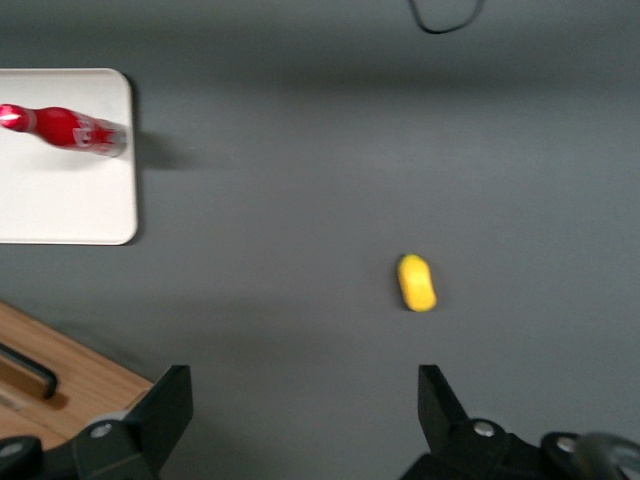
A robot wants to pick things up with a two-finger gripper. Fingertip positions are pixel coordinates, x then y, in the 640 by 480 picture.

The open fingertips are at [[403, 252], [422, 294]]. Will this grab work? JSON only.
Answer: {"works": false, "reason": "finger_hits_object"}

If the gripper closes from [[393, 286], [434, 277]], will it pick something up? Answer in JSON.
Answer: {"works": true}

